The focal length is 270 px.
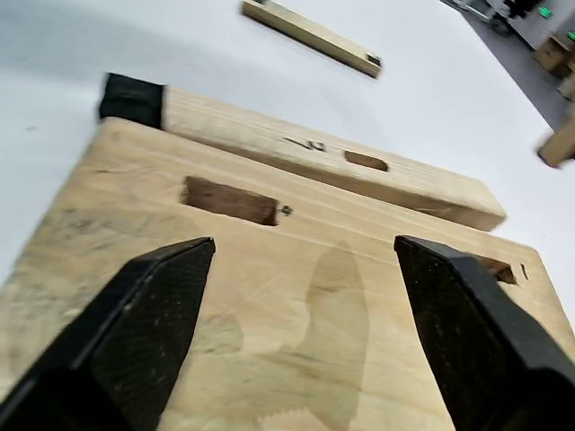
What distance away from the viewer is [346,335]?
103 mm

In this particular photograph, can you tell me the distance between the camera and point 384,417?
92mm

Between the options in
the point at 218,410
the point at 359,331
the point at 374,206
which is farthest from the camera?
the point at 374,206

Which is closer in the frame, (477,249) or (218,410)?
(218,410)

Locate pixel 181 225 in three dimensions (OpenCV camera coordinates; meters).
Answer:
(-0.043, -0.001, 0.102)

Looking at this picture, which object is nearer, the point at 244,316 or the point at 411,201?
the point at 244,316

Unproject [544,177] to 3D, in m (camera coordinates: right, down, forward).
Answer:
(0.284, -0.060, 0.312)

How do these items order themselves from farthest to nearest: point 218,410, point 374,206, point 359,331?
1. point 374,206
2. point 359,331
3. point 218,410

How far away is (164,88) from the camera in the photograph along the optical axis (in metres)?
0.136

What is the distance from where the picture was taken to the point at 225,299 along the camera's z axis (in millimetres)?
95

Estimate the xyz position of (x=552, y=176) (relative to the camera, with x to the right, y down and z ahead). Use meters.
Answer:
(0.302, -0.063, 0.321)

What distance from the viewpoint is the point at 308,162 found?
0.462ft

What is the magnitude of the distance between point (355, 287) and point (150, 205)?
0.284 ft

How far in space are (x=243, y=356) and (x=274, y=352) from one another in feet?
0.034

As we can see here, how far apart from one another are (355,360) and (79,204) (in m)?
0.111

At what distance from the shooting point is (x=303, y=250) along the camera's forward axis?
0.114 m

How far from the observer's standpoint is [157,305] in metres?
0.065

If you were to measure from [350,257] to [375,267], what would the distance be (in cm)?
1.3

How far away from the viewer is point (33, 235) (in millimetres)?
85

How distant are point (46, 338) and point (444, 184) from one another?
0.200 meters

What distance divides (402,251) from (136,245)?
0.092m

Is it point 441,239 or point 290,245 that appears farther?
point 441,239

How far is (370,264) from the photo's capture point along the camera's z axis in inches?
4.81
